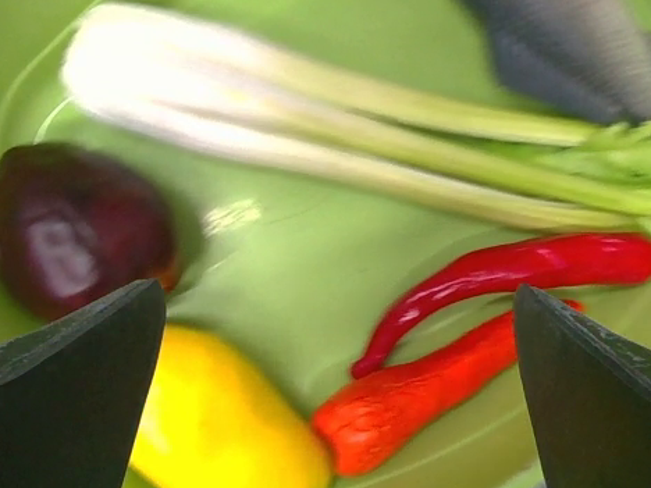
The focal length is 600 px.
- Is the grey fish at (554, 7) nearer to the camera than the spot at pixel (42, 207), or the other way round?
= spot at pixel (42, 207)
- distance from camera to the dark purple bulb at (74, 227) (cm)? Number only.
= 22.9
- Figure out whether the spot at pixel (288, 259) or the yellow fruit at (220, 438) is nearer the camera.
= yellow fruit at (220, 438)
- How far off is the yellow fruit at (220, 438) from the dark purple bulb at (74, 227) (cm)? Number only.
= 10.2
- Tell me the distance from the camera to the spot at pixel (497, 3). I need it in cm. Number only.
= 27.2
- Please tell me the depth of the spot at pixel (443, 451) as seen from the camera. I need it in cm. Number only.
= 27.0
- How far away does the spot at pixel (422, 445) sit from the point where this was shot (cm)? Number only.
= 27.8
